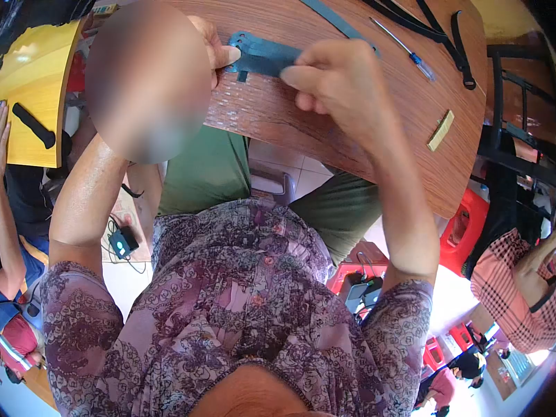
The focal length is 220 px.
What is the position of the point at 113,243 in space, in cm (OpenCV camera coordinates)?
(-48.8, 10.7, 49.7)

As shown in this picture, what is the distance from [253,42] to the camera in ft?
0.586

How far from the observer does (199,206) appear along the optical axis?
1.098 feet

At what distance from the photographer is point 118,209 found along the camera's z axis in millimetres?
513

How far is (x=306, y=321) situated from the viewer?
0.204m

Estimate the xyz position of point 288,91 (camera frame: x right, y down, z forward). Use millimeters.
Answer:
(13, -127, 208)

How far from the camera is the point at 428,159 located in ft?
0.862

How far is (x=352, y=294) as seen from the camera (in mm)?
534

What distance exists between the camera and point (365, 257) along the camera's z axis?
1.843ft

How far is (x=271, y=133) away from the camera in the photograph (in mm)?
224

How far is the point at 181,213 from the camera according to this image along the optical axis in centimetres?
33.5

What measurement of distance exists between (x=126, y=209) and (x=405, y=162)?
0.661m

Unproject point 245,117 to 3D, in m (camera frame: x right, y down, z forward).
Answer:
(-0.034, -0.098, 0.213)
